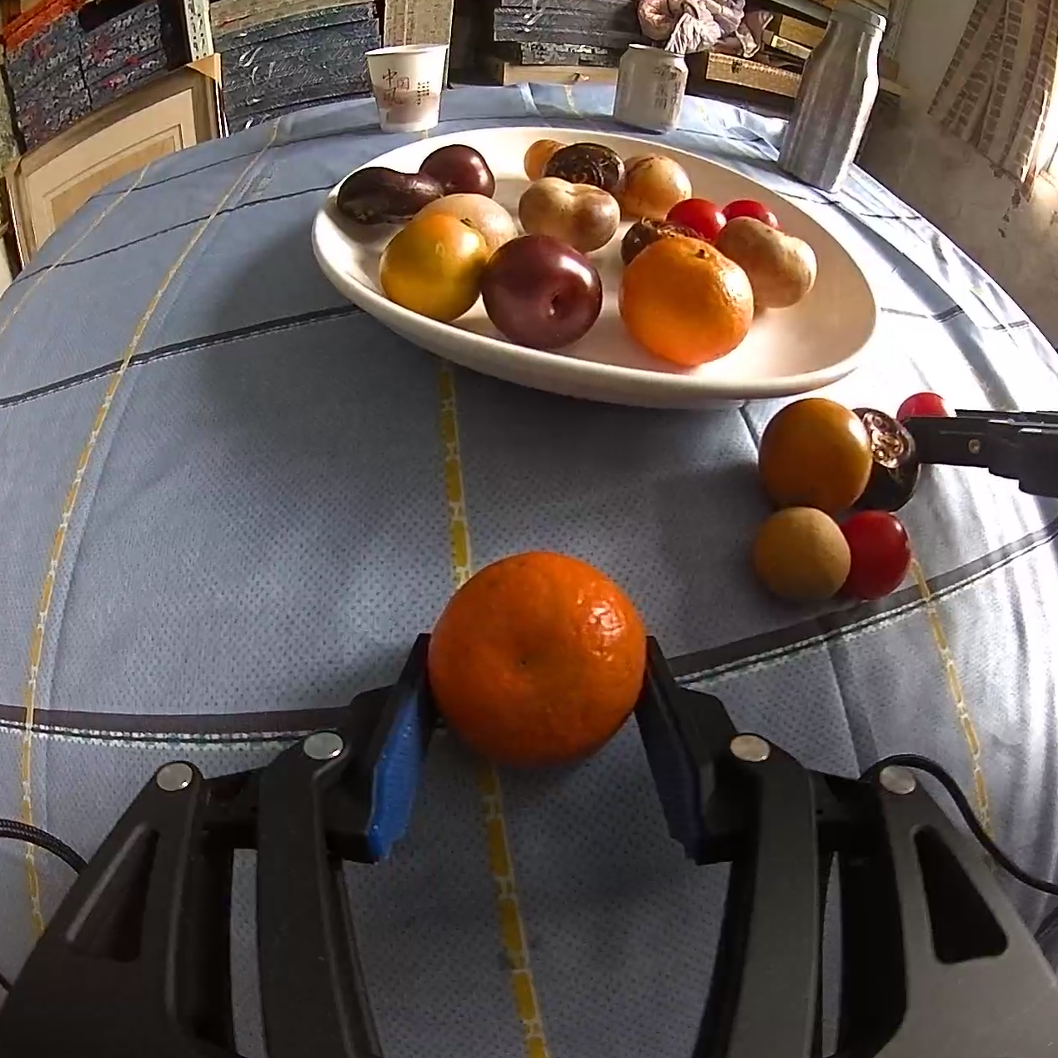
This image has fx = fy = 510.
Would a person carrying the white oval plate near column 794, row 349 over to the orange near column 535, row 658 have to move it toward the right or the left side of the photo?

left

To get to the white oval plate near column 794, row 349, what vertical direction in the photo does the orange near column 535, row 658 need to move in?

up

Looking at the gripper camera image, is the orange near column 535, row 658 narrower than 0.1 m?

Yes

